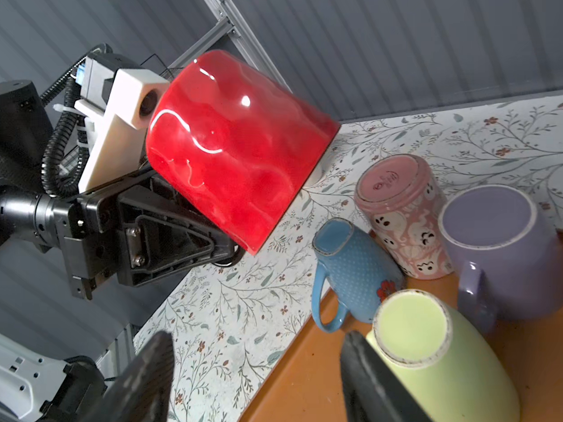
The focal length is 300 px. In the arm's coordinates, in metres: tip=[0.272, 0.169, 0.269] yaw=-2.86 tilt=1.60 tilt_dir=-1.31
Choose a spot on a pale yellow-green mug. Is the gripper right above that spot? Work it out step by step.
Pale yellow-green mug: pixel (442, 361)
Going straight down, the gripper lands: below the image
Gap right in the image ≈ 0.041 m
Gap up in the image ≈ 0.066 m
Image right, in the arm's axes = (cos(yaw), sin(yaw)) = (cos(-2.86), sin(-2.86)) = (-0.961, -0.278)
Image up, in the arm's axes = (-sin(yaw), cos(yaw)) = (0.278, -0.961)
Move = gap right × image right + gap up × image up = 0.041 × (-0.961, -0.278) + 0.066 × (0.278, -0.961) = (-0.021, -0.075) m
Target = tip + move = (0.272, 0.169) + (-0.021, -0.075) = (0.251, 0.094) m
Distance to move = √((-0.021)² + (-0.075)²) = 0.078 m
Lined up (within 0.02 m)? 0.078 ≥ 0.02, so no
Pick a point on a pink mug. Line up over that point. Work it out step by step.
Pink mug: pixel (400, 198)
Going straight down, the gripper lands: below the image
Gap right in the image ≈ 0.083 m
Gap up in the image ≈ 0.202 m
Image right, in the arm's axes = (cos(yaw), sin(yaw)) = (cos(-2.86), sin(-2.86)) = (-0.961, -0.278)
Image up, in the arm's axes = (-sin(yaw), cos(yaw)) = (0.278, -0.961)
Move = gap right × image right + gap up × image up = 0.083 × (-0.961, -0.278) + 0.202 × (0.278, -0.961) = (-0.024, -0.217) m
Target = tip + move = (0.272, 0.169) + (-0.024, -0.217) = (0.248, -0.048) m
Distance to move = √((-0.024)² + (-0.217)²) = 0.218 m
Lined up to begin with (within 0.02 m)? 0.218 ≥ 0.02, so no
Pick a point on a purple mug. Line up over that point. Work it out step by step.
Purple mug: pixel (499, 237)
Going straight down, the gripper lands: below the image
Gap right in the image ≈ 0.127 m
Gap up in the image ≈ 0.136 m
Image right, in the arm's axes = (cos(yaw), sin(yaw)) = (cos(-2.86), sin(-2.86)) = (-0.961, -0.278)
Image up, in the arm's axes = (-sin(yaw), cos(yaw)) = (0.278, -0.961)
Move = gap right × image right + gap up × image up = 0.127 × (-0.961, -0.278) + 0.136 × (0.278, -0.961) = (-0.084, -0.166) m
Target = tip + move = (0.272, 0.169) + (-0.084, -0.166) = (0.188, 0.003) m
Distance to move = √((-0.084)² + (-0.166)²) = 0.186 m
Lined up to begin with (within 0.02 m)? 0.186 ≥ 0.02, so no
